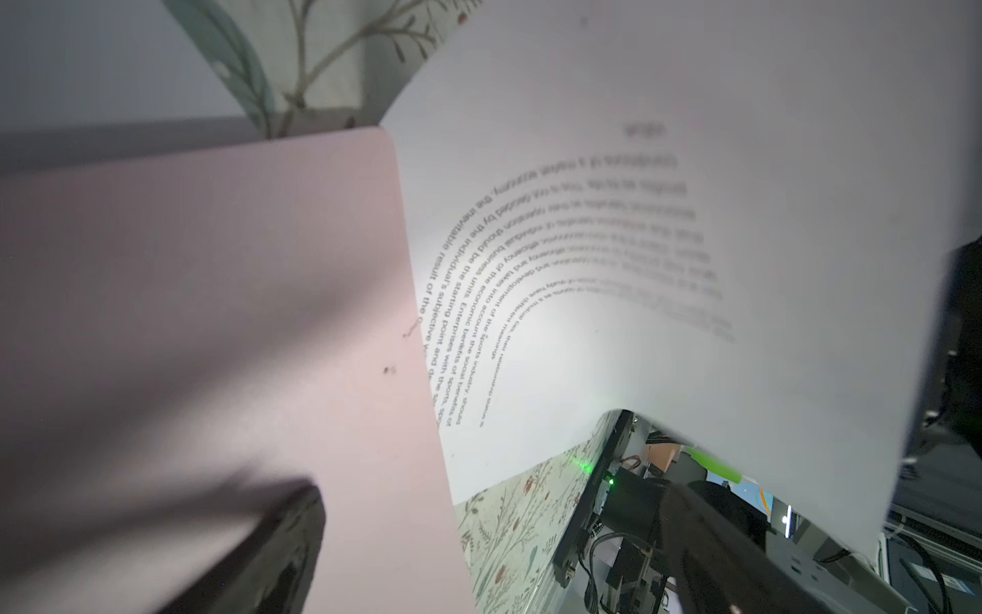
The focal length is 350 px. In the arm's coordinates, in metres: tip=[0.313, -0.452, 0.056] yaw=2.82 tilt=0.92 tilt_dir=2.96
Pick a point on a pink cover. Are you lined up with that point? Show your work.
Pink cover: at (213, 367)
Going straight down, the gripper lands at: (394, 442)
Offset right in the picture ~ -0.040 m
Offset up in the picture ~ 0.046 m
Picture right, in the arm's axes = (cos(yaw), sin(yaw)) = (cos(2.82), sin(2.82)) = (-0.949, 0.316)
Picture up, in the arm's axes = (-sin(yaw), cos(yaw)) = (-0.316, -0.949)
Move = offset right * picture right + offset up * picture up = -0.040 * (-0.949, 0.316) + 0.046 * (-0.316, -0.949) = (0.023, -0.056) m
Target = tip + move = (0.313, -0.452) + (0.023, -0.056) = (0.336, -0.508) m
Distance to move = sqrt(0.023**2 + (-0.056)**2) = 0.061 m
Lined up (within 0.02 m)? 0.061 >= 0.02, so no
